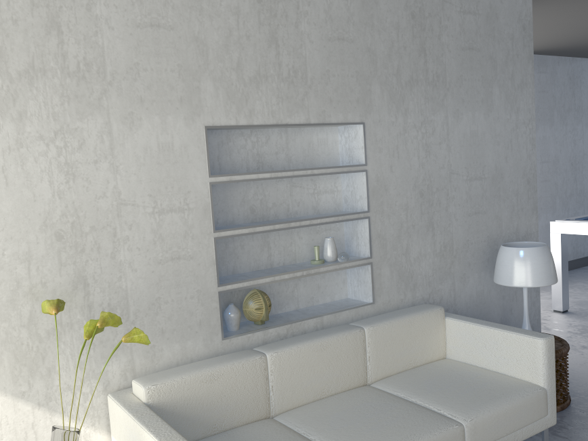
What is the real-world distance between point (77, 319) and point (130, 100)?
0.92 m

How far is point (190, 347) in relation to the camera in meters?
2.70

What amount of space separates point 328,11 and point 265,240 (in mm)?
1205

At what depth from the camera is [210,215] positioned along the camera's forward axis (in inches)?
107

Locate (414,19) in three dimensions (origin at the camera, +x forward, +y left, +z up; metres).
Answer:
(3.38, -0.68, 1.12)

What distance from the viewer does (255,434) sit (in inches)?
97.2

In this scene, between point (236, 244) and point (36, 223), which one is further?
point (236, 244)

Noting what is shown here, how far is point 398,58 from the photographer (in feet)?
10.9

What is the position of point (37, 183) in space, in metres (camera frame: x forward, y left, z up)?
(2.31, 0.99, 0.14)

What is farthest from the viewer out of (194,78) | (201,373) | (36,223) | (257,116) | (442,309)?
(442,309)

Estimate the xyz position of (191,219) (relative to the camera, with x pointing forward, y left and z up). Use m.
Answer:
(2.67, 0.46, 0.01)

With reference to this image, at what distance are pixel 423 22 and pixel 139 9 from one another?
167 cm

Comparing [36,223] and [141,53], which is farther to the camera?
[141,53]

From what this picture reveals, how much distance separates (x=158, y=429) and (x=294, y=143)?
168 centimetres

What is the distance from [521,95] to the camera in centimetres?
393

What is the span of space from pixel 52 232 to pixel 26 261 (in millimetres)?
147

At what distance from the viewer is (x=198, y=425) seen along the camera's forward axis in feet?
8.11

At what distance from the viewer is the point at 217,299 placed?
2.76 meters

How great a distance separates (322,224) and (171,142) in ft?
2.94

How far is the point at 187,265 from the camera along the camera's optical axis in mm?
2674

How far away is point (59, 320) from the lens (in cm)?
238

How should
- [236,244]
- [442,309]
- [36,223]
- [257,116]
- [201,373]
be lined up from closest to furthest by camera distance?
1. [36,223]
2. [201,373]
3. [257,116]
4. [236,244]
5. [442,309]

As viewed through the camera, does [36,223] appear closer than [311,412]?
Yes
